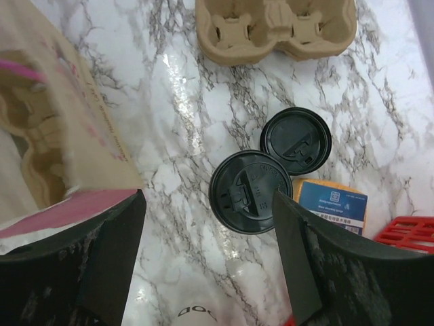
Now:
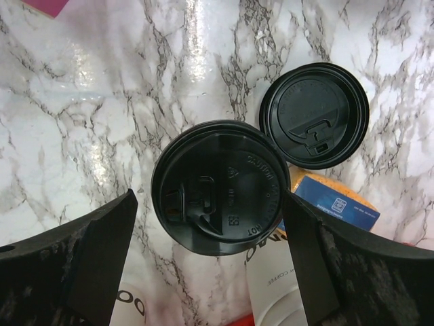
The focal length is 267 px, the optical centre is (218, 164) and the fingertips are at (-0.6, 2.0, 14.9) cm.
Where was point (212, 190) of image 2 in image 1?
[246, 191]
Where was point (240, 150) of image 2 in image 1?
[255, 163]
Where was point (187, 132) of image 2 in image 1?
[221, 164]
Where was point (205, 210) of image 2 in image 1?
[244, 203]
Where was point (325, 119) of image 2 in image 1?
[303, 141]
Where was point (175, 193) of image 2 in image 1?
[225, 196]
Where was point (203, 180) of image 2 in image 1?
[239, 186]
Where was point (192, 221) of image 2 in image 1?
[239, 211]
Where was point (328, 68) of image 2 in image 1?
[294, 110]
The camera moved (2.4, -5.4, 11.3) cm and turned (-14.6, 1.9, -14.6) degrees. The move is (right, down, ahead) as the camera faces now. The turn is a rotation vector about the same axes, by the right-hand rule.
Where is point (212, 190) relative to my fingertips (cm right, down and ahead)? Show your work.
Match in image 1: (246, 191)
Lens distortion: small
Without the rotation = (246, 191) rotated by (14.6, -1.9, 14.6) degrees = (238, 128)
Parallax in y = 128 - 190 = -62 px
Pixels from centre = 128 - 164 = -36 px
Depth = (focal length * move down - pixels from centre * move ahead) / parallax = (267 * (-5.4) - (-36) * 11.3) / (-62) = (-1441.8 - (-406.8)) / (-62) = -1035 / (-62) = 16.7 cm
Right of the camera = (x - centre x) * depth / focal length = (212 - 218) * 16.7 / 267 = -0.4 cm
Down from the camera = (y - centre y) * depth / focal length = (190 - 164) * 16.7 / 267 = 1.6 cm
Offset = (right, down, depth) - fingertips = (-0.4, 1.6, 16.7) - (-0.6, 2.0, 14.9) = (0.2, -0.4, 1.8) cm
Would closing now pinch that exact spot? maybe
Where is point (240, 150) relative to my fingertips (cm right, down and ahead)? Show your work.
Match in image 1: (255, 163)
Lens distortion: small
Without the rotation = (255, 163) rotated by (14.6, -1.9, 14.6) degrees = (255, 103)
Parallax in y = 103 - 150 = -47 px
Pixels from centre = 103 - 164 = -61 px
Depth = (focal length * move down - pixels from centre * move ahead) / parallax = (267 * (-5.4) - (-61) * 11.3) / (-47) = (-1441.8 - (-689.3)) / (-47) = -752.5 / (-47) = 16.0 cm
Right of the camera = (x - centre x) * depth / focal length = (240 - 218) * 16.0 / 267 = 1.3 cm
Down from the camera = (y - centre y) * depth / focal length = (150 - 164) * 16.0 / 267 = -0.8 cm
Offset = (right, down, depth) - fingertips = (1.3, -0.8, 16.0) - (-0.6, 2.0, 14.9) = (1.9, -2.8, 1.1) cm
Would closing now pinch that exact spot? no
